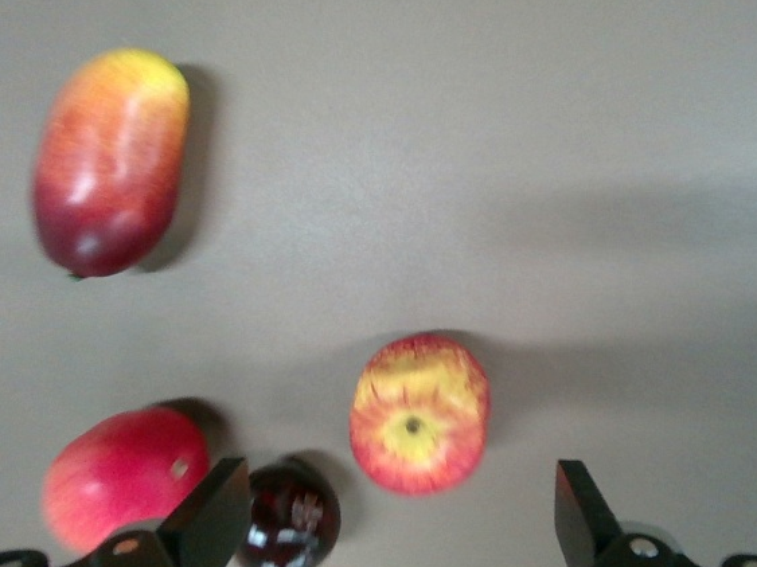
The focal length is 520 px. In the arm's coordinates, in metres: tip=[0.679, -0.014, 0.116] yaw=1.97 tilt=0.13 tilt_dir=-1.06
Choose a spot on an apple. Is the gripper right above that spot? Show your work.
Apple: at (420, 413)
Spot straight below the gripper: (430, 415)
Gap right in the picture ≈ -0.005 m
Gap up in the picture ≈ 0.001 m
Picture right, in the arm's axes = (cos(yaw), sin(yaw)) = (cos(1.97), sin(1.97)) = (-0.389, 0.921)
Picture up, in the arm's axes = (-sin(yaw), cos(yaw)) = (-0.921, -0.389)
Move = gap right * picture right + gap up * picture up = -0.005 * (-0.389, 0.921) + 0.001 * (-0.921, -0.389) = (0.001, -0.005) m
Goal = tip + move = (0.679, -0.014) + (0.001, -0.005) = (0.680, -0.019) m
Length of the move = sqrt(0.001^2 + (-0.005)^2) = 0.005 m
Lined up (within 0.02 m)? 0.005 < 0.02, so yes
